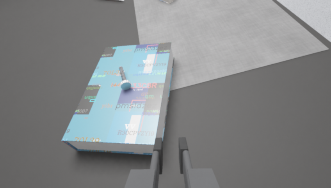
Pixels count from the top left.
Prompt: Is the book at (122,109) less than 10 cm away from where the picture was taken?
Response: No.

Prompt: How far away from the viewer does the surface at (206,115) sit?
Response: Approx. 25.1 cm.

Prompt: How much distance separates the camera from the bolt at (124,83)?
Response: Approx. 25.0 cm.

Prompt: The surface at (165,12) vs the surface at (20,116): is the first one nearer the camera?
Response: No.

